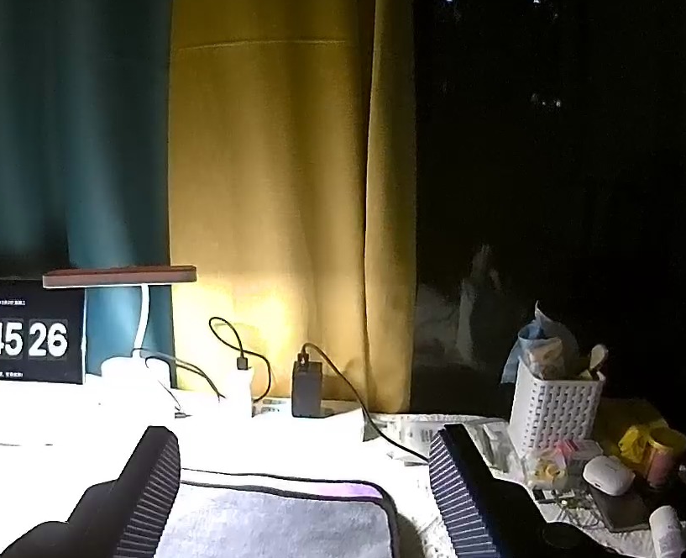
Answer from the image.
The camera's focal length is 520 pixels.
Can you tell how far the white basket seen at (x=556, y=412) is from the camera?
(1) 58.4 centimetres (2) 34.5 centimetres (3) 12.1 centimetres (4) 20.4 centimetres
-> 1
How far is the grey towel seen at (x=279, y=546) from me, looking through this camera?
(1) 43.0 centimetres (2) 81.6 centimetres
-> 1
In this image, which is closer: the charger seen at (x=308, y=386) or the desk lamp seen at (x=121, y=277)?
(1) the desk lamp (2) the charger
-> 1
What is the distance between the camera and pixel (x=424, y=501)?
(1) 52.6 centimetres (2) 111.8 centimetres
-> 1
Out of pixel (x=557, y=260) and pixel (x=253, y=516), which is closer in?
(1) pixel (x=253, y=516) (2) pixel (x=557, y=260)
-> 1
